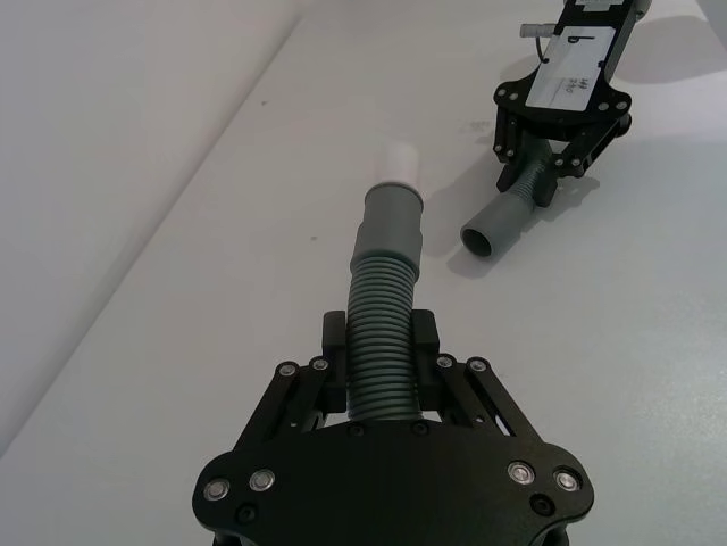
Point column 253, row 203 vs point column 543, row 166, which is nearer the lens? point column 543, row 166
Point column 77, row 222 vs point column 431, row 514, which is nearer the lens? point column 431, row 514
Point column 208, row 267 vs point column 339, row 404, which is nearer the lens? point column 339, row 404
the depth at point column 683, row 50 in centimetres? approximately 41.8 cm
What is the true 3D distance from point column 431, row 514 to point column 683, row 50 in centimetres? approximately 51.0 cm
